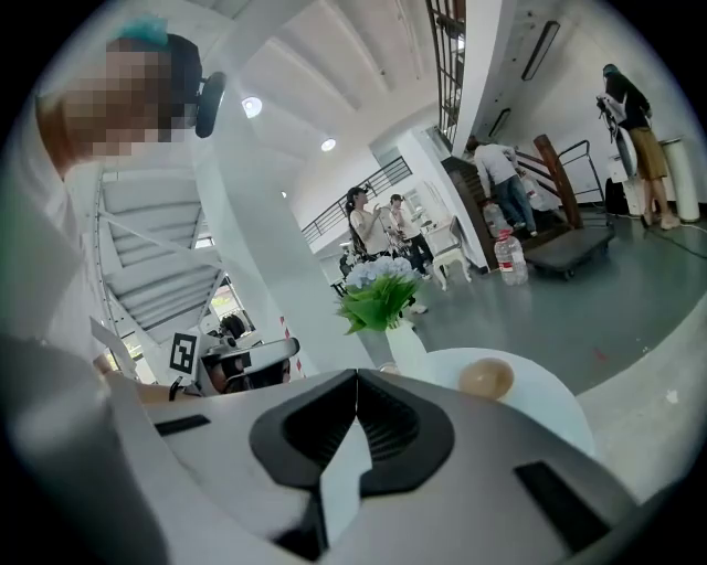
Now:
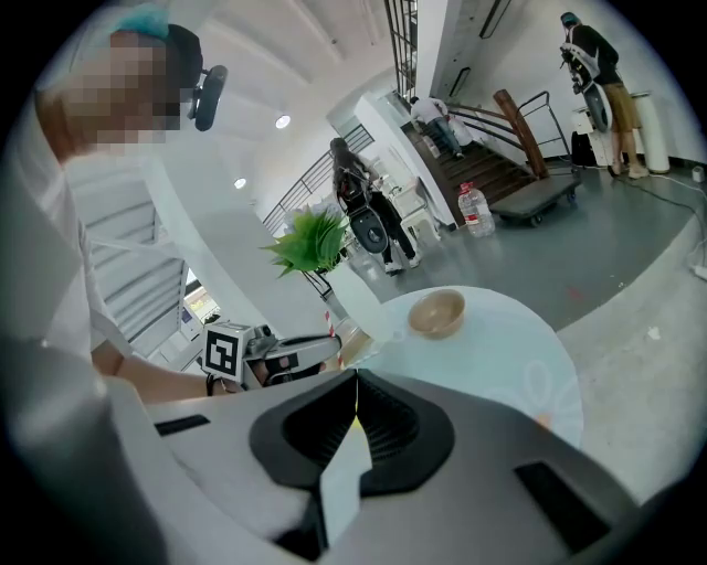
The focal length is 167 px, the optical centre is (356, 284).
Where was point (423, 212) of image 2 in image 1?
[456, 252]
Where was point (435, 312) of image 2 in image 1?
[482, 378]
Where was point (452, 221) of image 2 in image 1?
[484, 264]
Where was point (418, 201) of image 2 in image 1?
[451, 239]
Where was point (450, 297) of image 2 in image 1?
[497, 366]
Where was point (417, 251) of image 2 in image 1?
[445, 291]
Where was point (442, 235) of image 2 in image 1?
[472, 277]
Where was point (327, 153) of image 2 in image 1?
[366, 181]
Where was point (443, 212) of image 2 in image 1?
[476, 254]
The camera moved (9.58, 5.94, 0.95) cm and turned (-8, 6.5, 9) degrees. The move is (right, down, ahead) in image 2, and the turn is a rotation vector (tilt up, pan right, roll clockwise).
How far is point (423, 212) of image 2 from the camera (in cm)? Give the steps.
In image 1: (456, 252)
Lens distortion: too large to triangulate
Estimated depth ≈ 184.2 cm
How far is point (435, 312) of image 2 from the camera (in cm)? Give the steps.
In image 1: (482, 378)
Lens distortion: too large to triangulate
Estimated depth ≈ 33.6 cm
